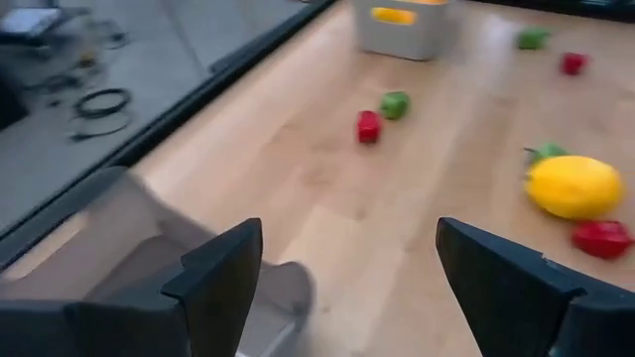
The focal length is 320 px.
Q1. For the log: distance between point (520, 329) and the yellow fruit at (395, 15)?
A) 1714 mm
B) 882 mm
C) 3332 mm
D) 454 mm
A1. D

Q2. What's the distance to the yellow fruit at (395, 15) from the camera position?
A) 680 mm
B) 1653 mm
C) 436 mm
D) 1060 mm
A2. C

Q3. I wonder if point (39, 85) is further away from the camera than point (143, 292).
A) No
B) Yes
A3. B

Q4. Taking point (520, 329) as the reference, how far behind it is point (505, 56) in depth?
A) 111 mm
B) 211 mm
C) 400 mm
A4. C

